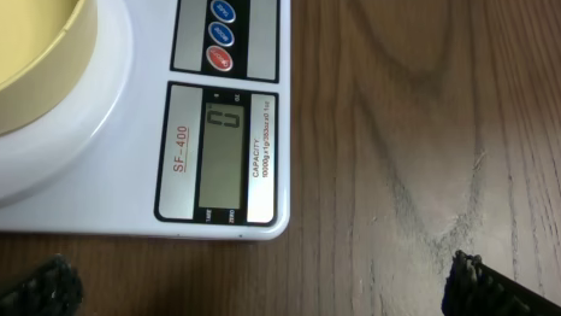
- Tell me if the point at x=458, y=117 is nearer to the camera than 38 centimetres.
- yep
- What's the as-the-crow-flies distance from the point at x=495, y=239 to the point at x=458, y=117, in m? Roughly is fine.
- 0.07 metres
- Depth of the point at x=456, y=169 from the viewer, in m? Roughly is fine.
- 0.22 metres
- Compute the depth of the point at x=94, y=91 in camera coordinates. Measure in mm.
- 165 millimetres
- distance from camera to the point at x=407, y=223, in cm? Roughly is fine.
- 21 centimetres
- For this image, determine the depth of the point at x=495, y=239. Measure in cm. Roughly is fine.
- 21 centimetres
